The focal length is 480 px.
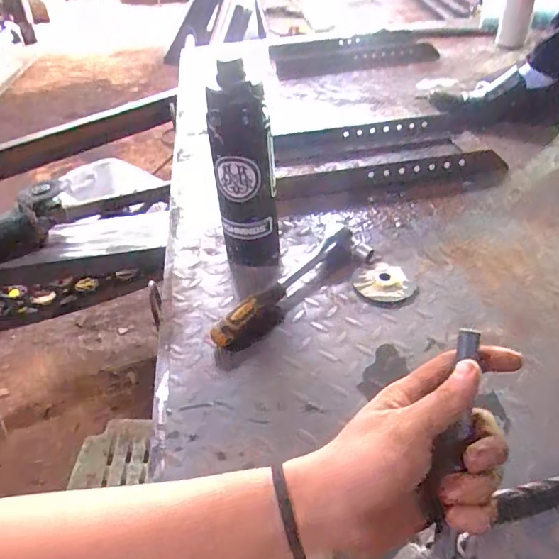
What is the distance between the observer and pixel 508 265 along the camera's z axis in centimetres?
62.7

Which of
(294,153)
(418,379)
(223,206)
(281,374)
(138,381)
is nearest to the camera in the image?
(418,379)

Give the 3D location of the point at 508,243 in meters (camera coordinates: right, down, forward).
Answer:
(0.316, -0.050, 0.661)

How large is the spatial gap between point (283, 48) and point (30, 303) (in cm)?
113.8

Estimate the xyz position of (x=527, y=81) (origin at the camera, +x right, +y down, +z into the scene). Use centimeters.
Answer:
(49.0, -39.1, 92.5)

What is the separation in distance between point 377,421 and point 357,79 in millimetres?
1165

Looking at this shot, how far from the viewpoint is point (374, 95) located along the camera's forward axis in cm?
114.6

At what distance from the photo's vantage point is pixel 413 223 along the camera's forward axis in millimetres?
719

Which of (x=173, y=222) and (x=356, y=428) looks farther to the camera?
(x=173, y=222)

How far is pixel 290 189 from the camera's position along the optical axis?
0.790m

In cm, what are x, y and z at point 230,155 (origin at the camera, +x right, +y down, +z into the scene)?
(-5.8, -14.7, 55.9)

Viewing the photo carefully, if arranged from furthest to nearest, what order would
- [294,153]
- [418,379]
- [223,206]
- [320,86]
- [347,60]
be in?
[347,60] → [320,86] → [294,153] → [223,206] → [418,379]

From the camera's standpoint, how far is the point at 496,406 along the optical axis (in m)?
0.475

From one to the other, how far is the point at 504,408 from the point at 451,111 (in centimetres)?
68.5

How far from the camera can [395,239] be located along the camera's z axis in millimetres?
695

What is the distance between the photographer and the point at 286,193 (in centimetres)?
78.6

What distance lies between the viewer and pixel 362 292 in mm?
601

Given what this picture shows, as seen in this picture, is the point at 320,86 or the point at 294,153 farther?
the point at 320,86

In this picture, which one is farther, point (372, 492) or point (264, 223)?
point (264, 223)

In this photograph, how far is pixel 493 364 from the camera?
0.329 meters

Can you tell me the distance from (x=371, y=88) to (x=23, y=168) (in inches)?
38.04

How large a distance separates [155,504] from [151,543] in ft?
0.074

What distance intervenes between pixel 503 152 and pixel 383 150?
0.815 ft
